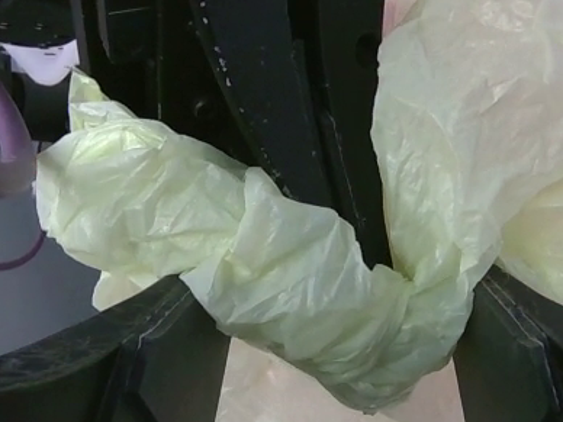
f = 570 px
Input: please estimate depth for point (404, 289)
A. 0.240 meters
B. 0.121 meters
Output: B.
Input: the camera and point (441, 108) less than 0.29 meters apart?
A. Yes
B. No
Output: A.
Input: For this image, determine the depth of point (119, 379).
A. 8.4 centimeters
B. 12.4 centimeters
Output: A.
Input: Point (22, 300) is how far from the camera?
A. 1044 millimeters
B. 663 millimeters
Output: B.
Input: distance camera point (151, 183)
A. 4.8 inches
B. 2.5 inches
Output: A.
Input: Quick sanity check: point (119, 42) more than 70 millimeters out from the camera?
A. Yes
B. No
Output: A.
